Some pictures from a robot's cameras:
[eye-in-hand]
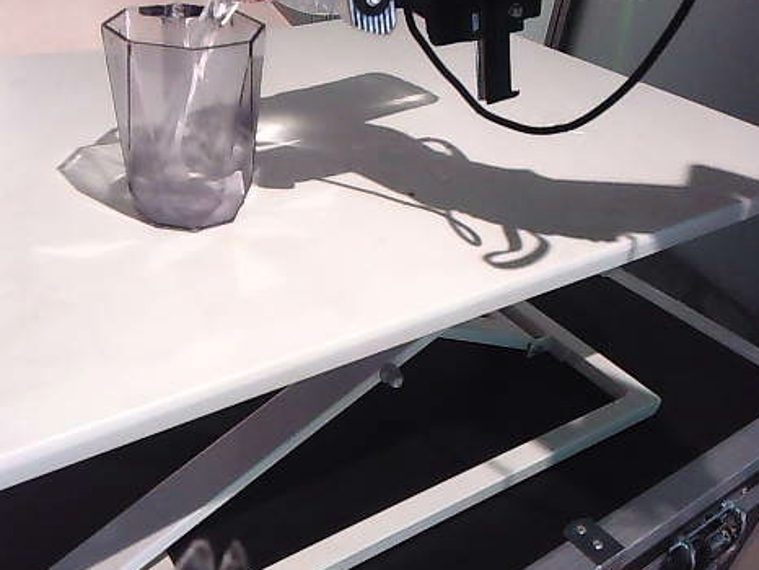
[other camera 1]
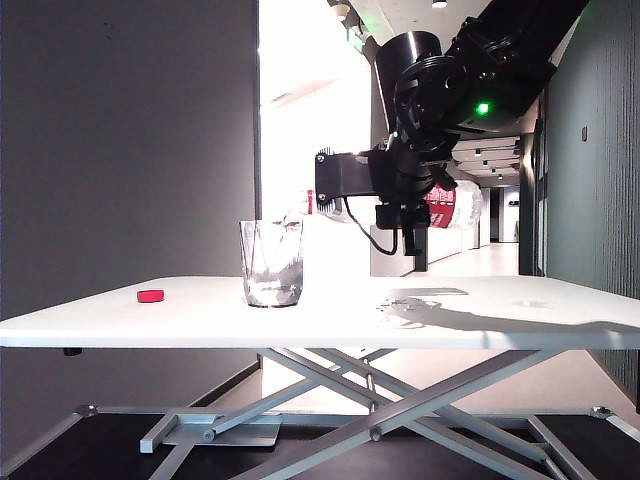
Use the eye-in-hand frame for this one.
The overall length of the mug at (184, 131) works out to 12.0 centimetres.
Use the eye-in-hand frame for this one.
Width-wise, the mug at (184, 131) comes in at 7.2 centimetres.
